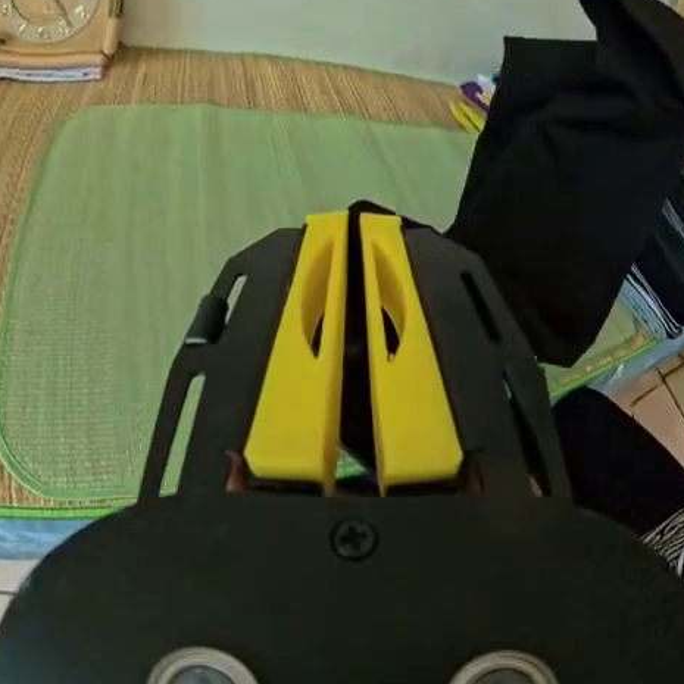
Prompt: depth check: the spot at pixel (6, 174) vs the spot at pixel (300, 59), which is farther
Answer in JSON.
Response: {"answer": "spot at pixel (300, 59)"}

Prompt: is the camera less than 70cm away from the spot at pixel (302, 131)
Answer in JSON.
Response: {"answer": false}

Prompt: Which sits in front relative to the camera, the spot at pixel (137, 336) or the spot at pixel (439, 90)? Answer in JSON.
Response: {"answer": "spot at pixel (137, 336)"}

